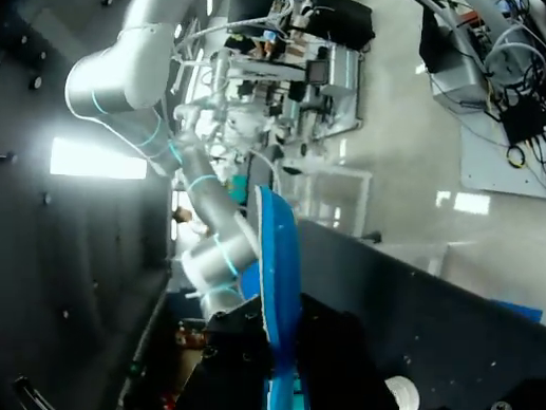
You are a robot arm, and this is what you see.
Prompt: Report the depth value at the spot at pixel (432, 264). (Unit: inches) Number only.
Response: 33.2

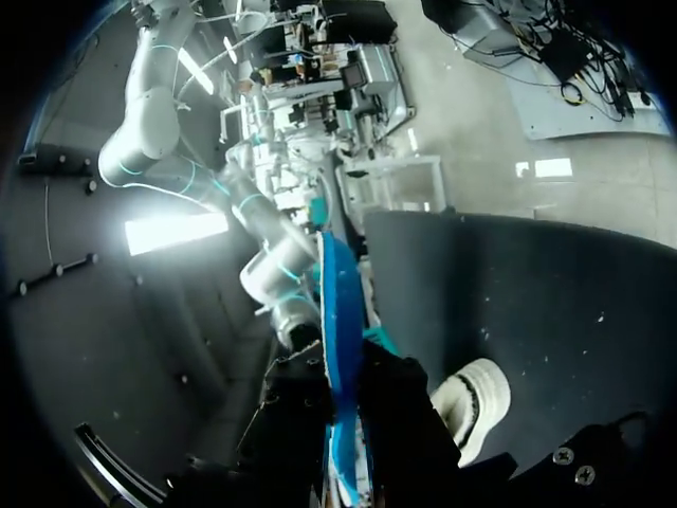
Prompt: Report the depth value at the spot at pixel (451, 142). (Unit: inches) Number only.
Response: 43.3

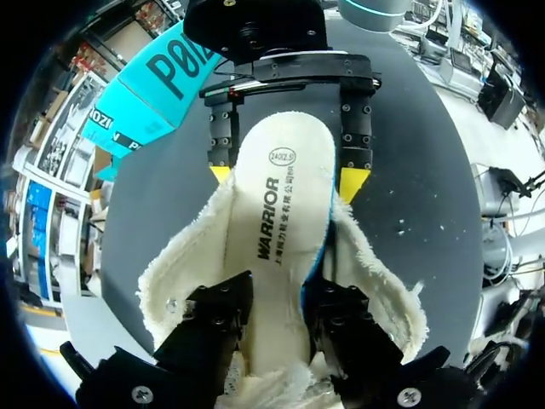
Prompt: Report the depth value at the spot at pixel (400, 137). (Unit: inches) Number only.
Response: 5.4

